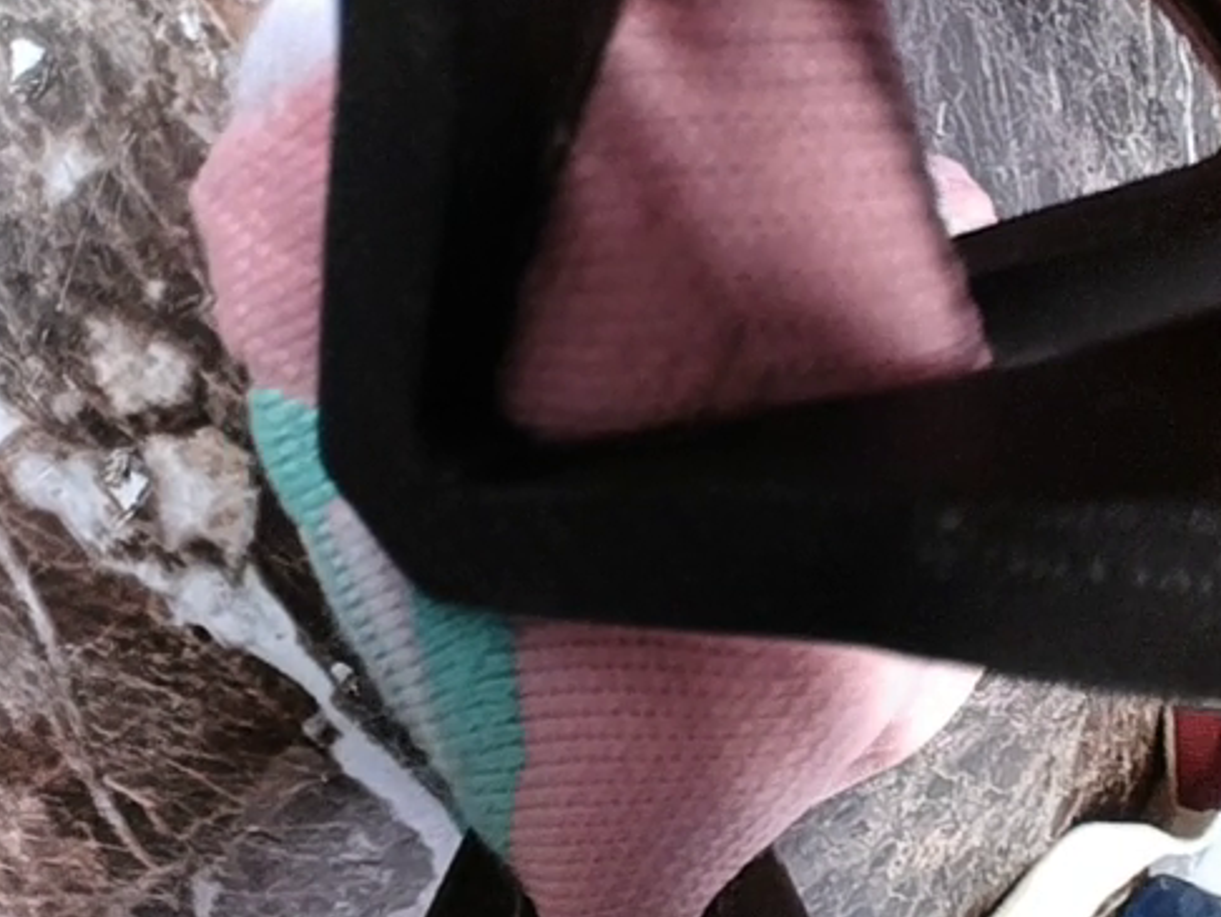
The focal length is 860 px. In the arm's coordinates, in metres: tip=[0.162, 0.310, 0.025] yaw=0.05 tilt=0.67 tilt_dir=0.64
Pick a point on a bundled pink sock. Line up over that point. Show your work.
Bundled pink sock: at (744, 257)
Where the gripper would land: (549, 769)
Error right in the image ≈ -0.018 m (as if seen from straight overhead; perspective puts the point's pixel right of the landing spot)
Error up in the image ≈ 0.063 m
Image right, in the arm's axes = (cos(yaw), sin(yaw)) = (cos(0.05), sin(0.05)) = (0.999, 0.050)
Image up, in the arm's axes = (-sin(yaw), cos(yaw)) = (-0.050, 0.999)
Move = error right × image right + error up × image up = -0.018 × (0.999, 0.050) + 0.063 × (-0.050, 0.999) = (-0.021, 0.062) m
Goal = tip + move = (0.162, 0.310) + (-0.021, 0.062) = (0.141, 0.372) m
Length of the move = √((-0.021)² + 0.062²) = 0.065 m
Lined up before the move (within 0.02 m)? 0.065 ≥ 0.02, so no
